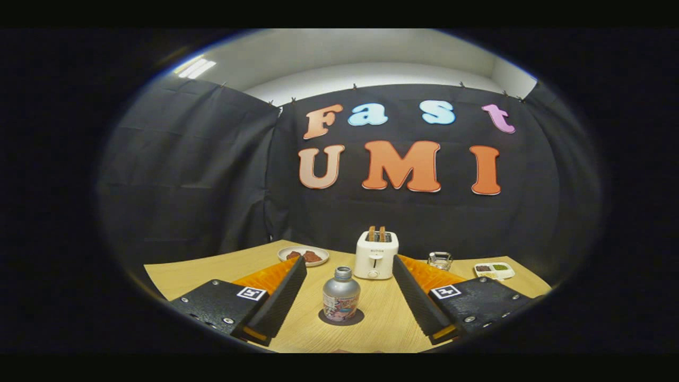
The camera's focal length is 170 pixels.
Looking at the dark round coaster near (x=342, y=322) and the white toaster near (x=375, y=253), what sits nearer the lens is the dark round coaster.
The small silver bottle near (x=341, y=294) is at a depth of 24.4 cm.
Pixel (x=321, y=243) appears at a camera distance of 91.2 cm.
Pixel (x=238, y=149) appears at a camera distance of 83.5 cm.
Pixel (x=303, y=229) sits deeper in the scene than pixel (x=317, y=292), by 55.0 cm.
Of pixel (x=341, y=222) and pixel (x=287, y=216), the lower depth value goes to pixel (x=341, y=222).
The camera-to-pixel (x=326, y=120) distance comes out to 89.4 cm.
